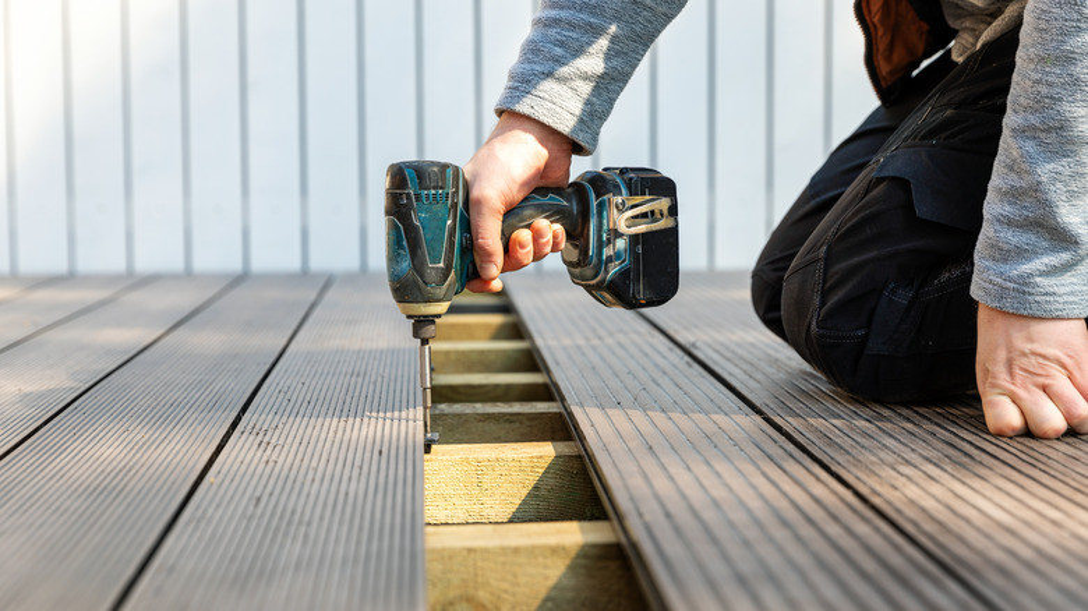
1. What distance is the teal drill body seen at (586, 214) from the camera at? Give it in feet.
4.1 feet.
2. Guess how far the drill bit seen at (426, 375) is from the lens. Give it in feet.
3.8 feet.
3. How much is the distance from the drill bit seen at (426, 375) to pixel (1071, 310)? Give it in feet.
1.5 feet.
